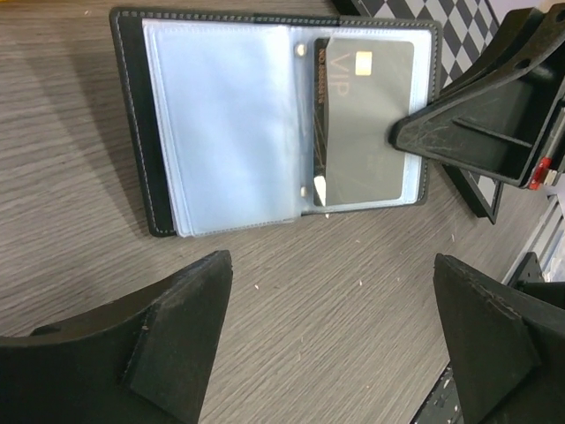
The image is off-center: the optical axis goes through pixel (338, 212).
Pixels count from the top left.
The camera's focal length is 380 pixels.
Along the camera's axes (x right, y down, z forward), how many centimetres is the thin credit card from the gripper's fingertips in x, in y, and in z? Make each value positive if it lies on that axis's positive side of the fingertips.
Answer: (1.5, -8.9, 3.6)
